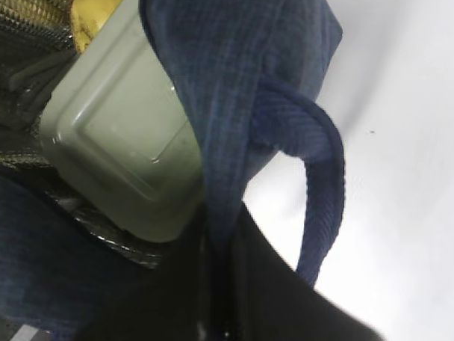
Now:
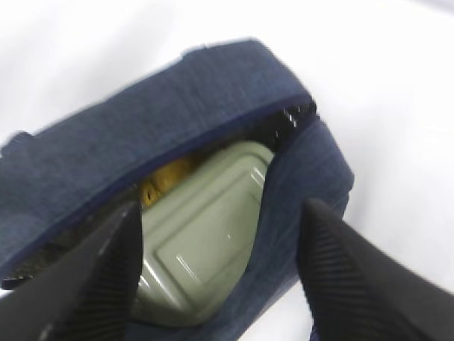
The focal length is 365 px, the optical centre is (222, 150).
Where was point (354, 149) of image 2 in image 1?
[440, 25]
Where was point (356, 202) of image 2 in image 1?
[433, 103]
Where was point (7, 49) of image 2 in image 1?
out of view
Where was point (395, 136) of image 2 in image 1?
out of view
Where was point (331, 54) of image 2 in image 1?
out of view
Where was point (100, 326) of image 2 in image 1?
on the gripper
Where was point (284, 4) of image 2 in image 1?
out of view
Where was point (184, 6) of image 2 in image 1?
out of view
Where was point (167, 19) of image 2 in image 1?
out of view
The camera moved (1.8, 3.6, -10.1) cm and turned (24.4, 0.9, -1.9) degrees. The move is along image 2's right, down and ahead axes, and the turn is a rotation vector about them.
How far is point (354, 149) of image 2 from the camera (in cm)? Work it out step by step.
Match in image 1: (440, 25)
Lens distortion: small
Corrected for the turn = (440, 25) rotated by (-24.4, -0.9, 1.9) degrees = (424, 192)
Shift in x = 424 - 354 = 70 px
Pixels from centre = 424 - 222 = 202 px
Depth = (focal length * move right - pixels from centre * move ahead) / shift = (365 * 1.8 - 202 * (-10.1)) / 70 = (657 - (-2040.2)) / 70 = 2697.2 / 70 = 38.5 cm
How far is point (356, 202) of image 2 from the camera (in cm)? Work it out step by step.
Match in image 1: (433, 103)
Lens distortion: small
Corrected for the turn = (433, 103) rotated by (-24.4, -0.9, 1.9) degrees = (433, 269)
Shift in x = 433 - 356 = 77 px
Pixels from centre = 433 - 222 = 211 px
Depth = (focal length * move right - pixels from centre * move ahead) / shift = (365 * 1.8 - 211 * (-10.1)) / 77 = (657 - (-2131.1)) / 77 = 2788.1 / 77 = 36.2 cm
